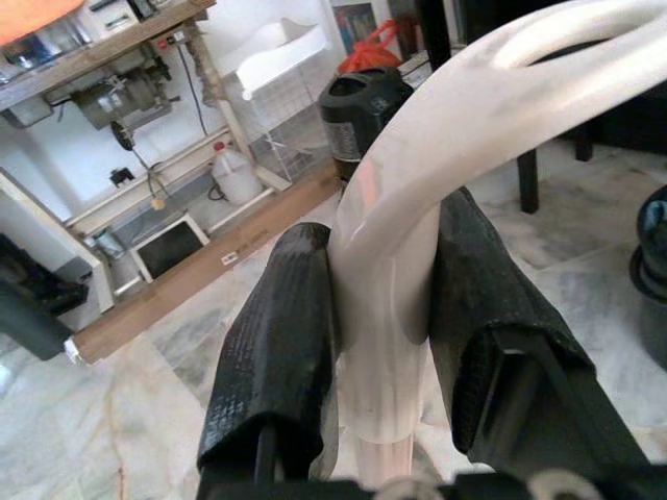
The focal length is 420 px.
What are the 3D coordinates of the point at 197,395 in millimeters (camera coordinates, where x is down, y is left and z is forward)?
(371, 341, 1026)

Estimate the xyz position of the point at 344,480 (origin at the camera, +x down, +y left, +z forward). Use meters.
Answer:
(0.043, -0.001, 0.076)

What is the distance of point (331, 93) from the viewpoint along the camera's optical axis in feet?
3.669

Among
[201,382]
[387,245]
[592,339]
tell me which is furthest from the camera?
[201,382]

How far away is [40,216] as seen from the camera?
4.347 ft

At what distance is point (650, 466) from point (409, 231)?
0.064m

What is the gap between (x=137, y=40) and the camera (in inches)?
43.15

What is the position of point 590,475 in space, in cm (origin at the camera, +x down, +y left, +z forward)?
(4.1, -4.5, 7.4)

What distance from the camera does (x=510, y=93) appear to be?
73 millimetres

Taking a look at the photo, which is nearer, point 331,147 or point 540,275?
point 540,275

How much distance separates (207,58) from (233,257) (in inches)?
25.66

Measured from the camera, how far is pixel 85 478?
3.152ft

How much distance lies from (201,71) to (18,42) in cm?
48.4

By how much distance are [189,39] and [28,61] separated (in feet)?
1.494

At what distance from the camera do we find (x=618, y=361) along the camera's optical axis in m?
0.786

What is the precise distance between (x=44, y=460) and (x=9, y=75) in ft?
3.322

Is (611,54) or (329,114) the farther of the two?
(329,114)

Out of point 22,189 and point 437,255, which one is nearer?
point 437,255

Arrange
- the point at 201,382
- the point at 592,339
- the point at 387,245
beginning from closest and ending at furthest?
the point at 387,245
the point at 592,339
the point at 201,382

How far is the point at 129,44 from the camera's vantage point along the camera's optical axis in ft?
3.579

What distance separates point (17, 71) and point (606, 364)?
5.227ft

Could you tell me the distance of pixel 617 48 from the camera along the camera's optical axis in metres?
0.066

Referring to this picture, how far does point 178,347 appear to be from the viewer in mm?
1170
